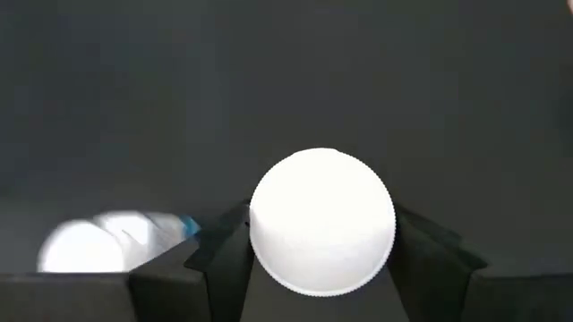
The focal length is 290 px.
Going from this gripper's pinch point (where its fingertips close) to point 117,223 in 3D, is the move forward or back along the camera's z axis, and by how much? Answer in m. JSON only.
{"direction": "forward", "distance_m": 0.038}

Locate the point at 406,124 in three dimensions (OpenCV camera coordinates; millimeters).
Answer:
(83, -28, 205)

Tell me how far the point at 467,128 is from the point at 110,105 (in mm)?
288

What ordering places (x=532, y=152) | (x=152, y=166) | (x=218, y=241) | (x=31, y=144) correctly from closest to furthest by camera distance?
(x=218, y=241)
(x=532, y=152)
(x=152, y=166)
(x=31, y=144)

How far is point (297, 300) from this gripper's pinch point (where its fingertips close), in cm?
10.9

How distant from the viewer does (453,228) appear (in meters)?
0.18

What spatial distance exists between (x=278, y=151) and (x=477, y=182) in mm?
136

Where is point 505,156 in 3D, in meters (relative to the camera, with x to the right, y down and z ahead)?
(0.142, -0.005, 0.188)

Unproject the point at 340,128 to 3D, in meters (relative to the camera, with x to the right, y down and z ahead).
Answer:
(0.038, -0.026, 0.213)

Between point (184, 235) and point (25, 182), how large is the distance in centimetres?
17.8

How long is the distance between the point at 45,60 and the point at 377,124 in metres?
0.32

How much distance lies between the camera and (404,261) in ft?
0.27

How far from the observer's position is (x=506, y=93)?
0.20 meters

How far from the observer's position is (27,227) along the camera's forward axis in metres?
0.24

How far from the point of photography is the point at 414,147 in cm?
20.0

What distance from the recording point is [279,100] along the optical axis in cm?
22.6

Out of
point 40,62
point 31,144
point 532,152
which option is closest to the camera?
point 532,152

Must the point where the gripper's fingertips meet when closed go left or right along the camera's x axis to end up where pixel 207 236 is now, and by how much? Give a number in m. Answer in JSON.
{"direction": "left", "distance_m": 0.031}

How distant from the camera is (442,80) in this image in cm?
20.7

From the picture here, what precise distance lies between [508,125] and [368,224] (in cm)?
16.8

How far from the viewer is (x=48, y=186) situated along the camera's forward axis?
248mm

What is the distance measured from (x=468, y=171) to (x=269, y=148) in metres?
0.14

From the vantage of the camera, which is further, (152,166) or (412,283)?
(152,166)

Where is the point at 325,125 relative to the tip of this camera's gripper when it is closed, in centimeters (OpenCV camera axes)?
(1.7, -4.8, 10.5)

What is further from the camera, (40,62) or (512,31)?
(40,62)

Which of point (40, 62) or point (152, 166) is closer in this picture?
point (152, 166)

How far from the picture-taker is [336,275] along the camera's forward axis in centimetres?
8.7
